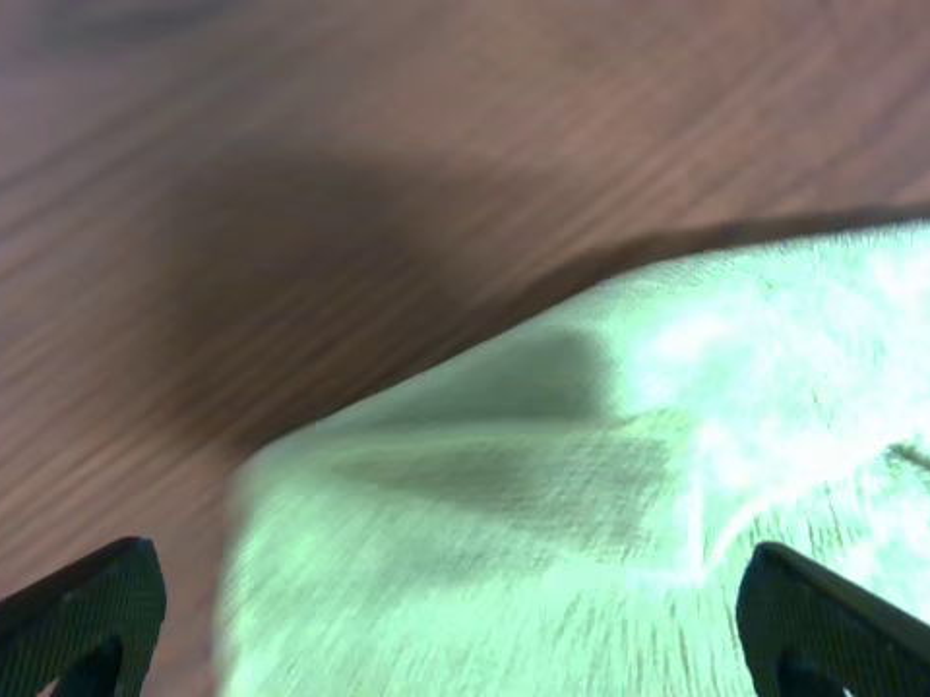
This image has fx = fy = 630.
The approach depth from the fingertips to the cloth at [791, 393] is about 7.6 centimeters.
To center on the cloth, the arm must translate right.
